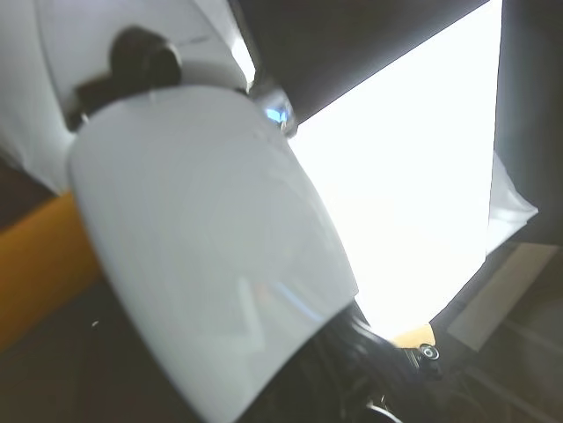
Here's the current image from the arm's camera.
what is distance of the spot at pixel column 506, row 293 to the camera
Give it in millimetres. around 1688mm
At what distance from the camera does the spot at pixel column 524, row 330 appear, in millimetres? around 1673mm
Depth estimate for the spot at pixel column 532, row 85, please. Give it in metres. around 0.450m
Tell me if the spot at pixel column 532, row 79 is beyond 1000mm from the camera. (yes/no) no
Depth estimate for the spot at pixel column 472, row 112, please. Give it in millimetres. around 444mm
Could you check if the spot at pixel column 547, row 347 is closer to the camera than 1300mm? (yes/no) no
